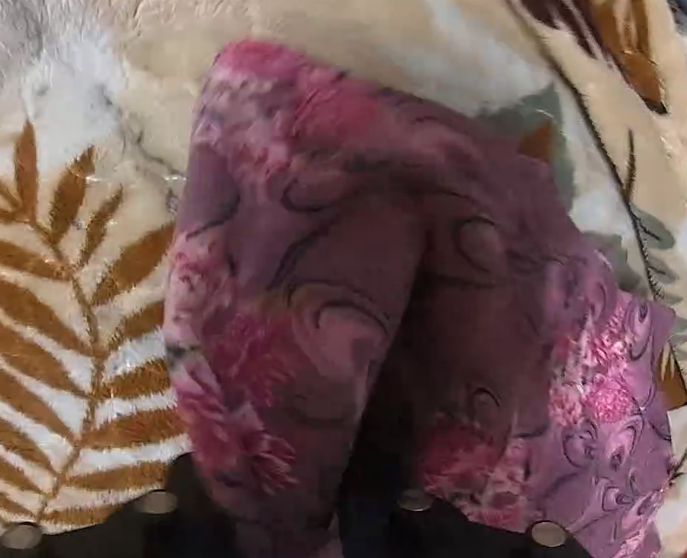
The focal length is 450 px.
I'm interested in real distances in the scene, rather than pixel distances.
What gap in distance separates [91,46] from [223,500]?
0.120 meters

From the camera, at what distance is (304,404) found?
7.8cm

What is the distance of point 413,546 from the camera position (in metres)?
0.068

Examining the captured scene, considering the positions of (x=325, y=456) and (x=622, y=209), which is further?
(x=622, y=209)

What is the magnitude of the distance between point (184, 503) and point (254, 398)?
0.080 ft

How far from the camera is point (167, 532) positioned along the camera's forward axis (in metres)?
0.067

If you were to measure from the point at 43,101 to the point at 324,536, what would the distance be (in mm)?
131

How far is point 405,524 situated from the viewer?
0.071 metres

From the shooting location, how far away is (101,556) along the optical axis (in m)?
0.054

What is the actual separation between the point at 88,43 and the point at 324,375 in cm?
10.8

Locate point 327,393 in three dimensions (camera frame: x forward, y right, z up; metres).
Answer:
(0.078, -0.003, -0.020)

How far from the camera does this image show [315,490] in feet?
0.264

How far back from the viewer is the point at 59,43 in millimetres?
96

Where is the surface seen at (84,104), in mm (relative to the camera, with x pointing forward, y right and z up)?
(103, -69, 49)

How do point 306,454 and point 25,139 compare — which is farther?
point 25,139

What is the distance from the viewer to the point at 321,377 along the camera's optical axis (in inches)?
3.06

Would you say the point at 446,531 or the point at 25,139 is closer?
the point at 446,531
